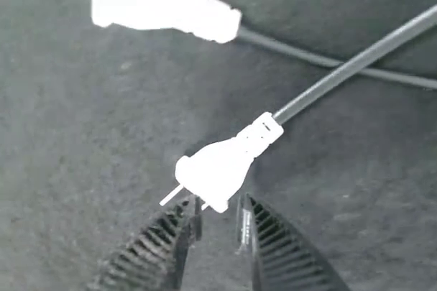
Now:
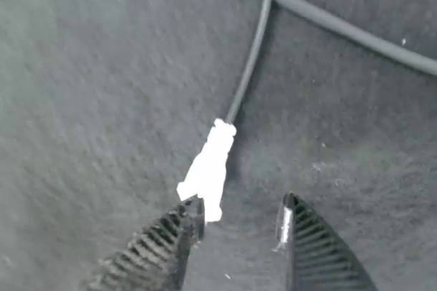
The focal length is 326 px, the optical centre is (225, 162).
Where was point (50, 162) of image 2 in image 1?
[67, 225]
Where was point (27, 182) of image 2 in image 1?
[45, 244]
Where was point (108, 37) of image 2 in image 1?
[118, 105]
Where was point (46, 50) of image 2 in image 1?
[57, 121]
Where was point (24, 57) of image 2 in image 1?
[35, 128]
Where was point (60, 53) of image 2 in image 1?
[71, 123]
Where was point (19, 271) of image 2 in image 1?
out of view
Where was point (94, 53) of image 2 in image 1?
[105, 121]
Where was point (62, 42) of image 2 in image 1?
[73, 112]
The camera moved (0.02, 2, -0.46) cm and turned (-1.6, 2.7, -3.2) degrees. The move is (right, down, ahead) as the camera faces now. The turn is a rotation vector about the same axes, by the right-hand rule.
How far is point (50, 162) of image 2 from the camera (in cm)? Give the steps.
In image 1: (67, 225)
Lens distortion: small
Without the rotation = (67, 225) rotated by (1.6, -2.7, 3.2) degrees = (45, 208)
Shift in y = 208 - 162 = 46 px
Pixels from centre = 208 - 162 = 46 px
Depth = (focal length × move down - pixels from centre × move ahead) / shift = (326 × 2 - 46 × (-0.46)) / 46 = (652 - (-21.16)) / 46 = 673.16 / 46 = 14.6 cm
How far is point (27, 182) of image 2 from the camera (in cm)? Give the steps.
In image 1: (45, 244)
Lens distortion: small
Without the rotation = (45, 244) rotated by (1.6, -2.7, 3.2) degrees = (21, 226)
Shift in y = 226 - 182 = 44 px
Pixels from centre = 226 - 162 = 64 px
Depth = (focal length × move down - pixels from centre × move ahead) / shift = (326 × 2 - 64 × (-0.46)) / 44 = (652 - (-29.44)) / 44 = 681.44 / 44 = 15.5 cm
